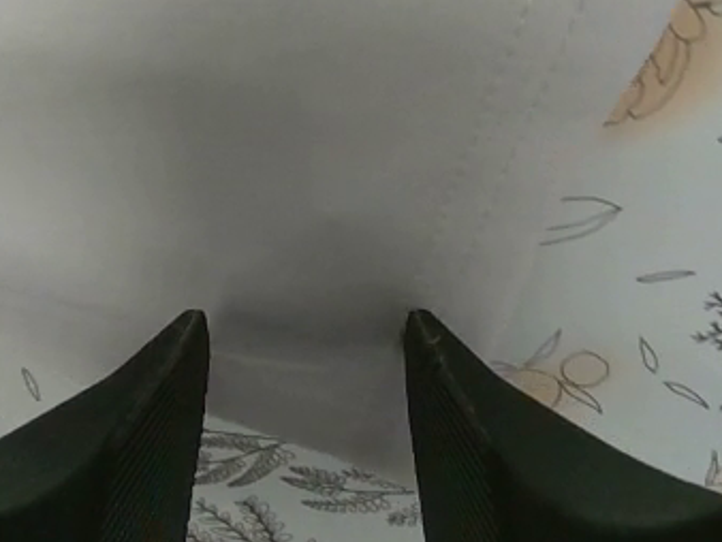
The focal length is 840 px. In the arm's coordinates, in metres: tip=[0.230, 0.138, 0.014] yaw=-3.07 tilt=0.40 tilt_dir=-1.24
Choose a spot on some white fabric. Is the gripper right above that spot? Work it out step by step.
White fabric: at (58, 22)
Spot straight below the gripper: (308, 315)
Error right in the image ≈ -0.039 m
Error up in the image ≈ 0.053 m
Image right, in the arm's axes = (cos(yaw), sin(yaw)) = (cos(-3.07), sin(-3.07)) = (-0.997, -0.072)
Image up, in the arm's axes = (-sin(yaw), cos(yaw)) = (0.072, -0.997)
Move = error right × image right + error up × image up = -0.039 × (-0.997, -0.072) + 0.053 × (0.072, -0.997) = (0.043, -0.050) m
New position = tip + move = (0.230, 0.138) + (0.043, -0.050) = (0.273, 0.088) m
Length of the move = √(0.043² + (-0.050)²) = 0.066 m
Lined up (within 0.02 m)? 0.066 ≥ 0.02, so no
